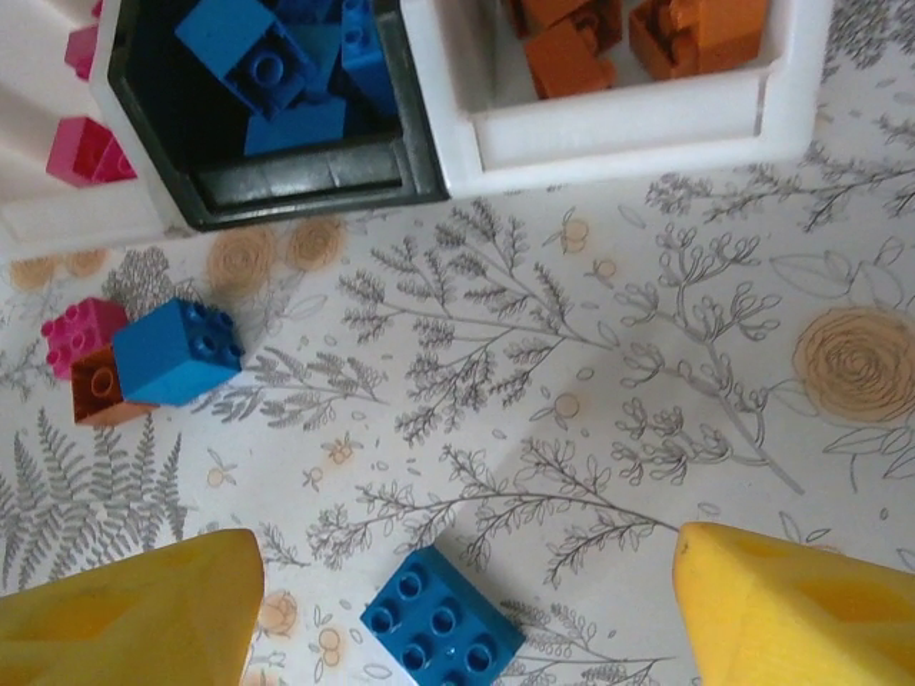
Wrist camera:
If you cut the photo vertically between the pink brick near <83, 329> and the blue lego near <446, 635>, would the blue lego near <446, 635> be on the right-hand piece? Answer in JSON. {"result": "yes"}
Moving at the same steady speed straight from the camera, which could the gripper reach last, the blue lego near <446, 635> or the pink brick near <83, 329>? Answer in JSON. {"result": "the pink brick"}
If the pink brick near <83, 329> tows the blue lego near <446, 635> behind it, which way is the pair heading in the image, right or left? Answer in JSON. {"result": "left"}
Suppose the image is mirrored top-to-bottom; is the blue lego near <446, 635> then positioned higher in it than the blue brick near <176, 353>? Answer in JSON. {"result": "yes"}
